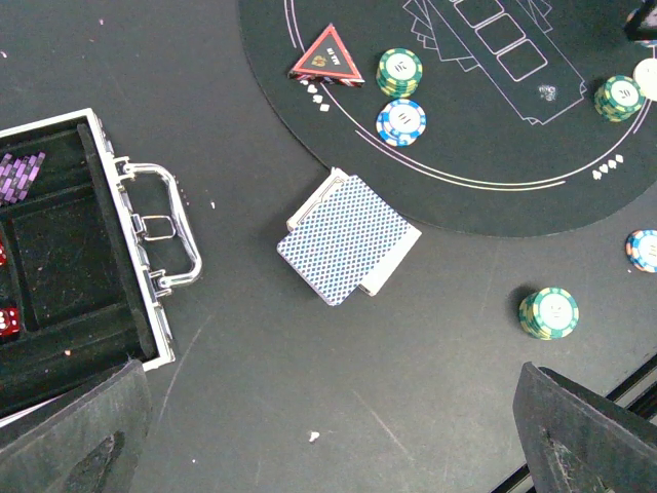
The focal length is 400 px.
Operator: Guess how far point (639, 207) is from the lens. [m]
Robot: 0.38 m
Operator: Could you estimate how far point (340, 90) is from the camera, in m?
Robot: 0.37 m
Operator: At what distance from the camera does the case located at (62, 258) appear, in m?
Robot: 0.31 m
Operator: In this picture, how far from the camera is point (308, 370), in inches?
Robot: 12 in
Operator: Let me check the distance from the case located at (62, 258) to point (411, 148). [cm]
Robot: 30 cm
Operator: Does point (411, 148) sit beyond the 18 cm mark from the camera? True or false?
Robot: true
